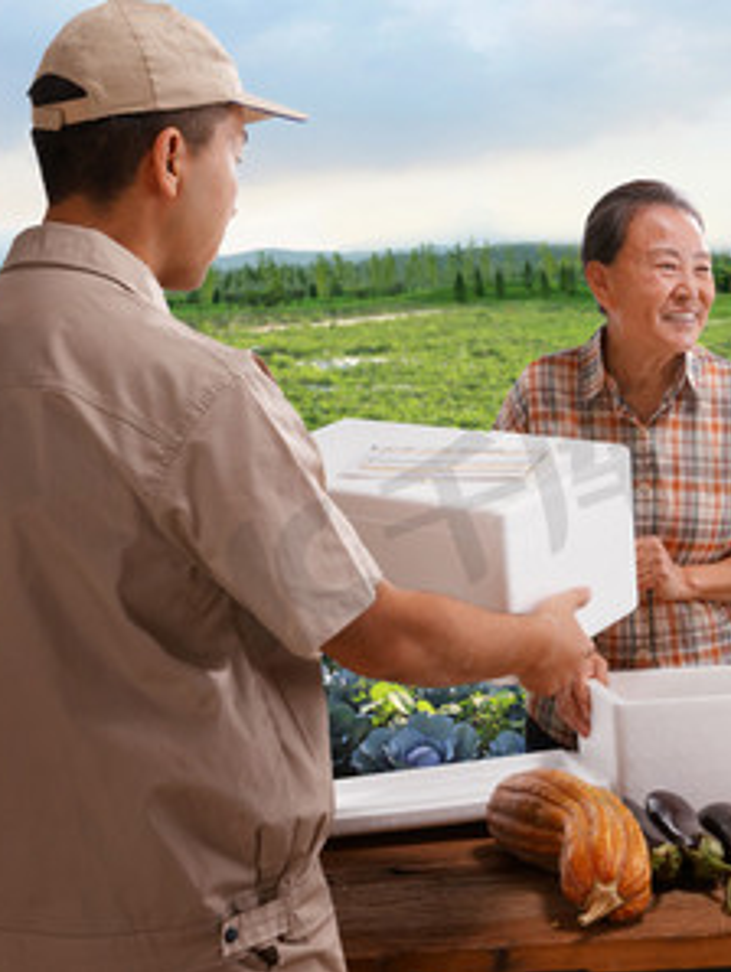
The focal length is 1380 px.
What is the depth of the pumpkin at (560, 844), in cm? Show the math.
Edges: (508, 776), (645, 912)
Actual size ≈ 24.7 cm
Size in pixels = √((645 - 508)² + (912 - 776)²) = 193 px
Depth = focal length × actual size / size in pixels = 1380 × 24.7 / 193 = 176.6 cm
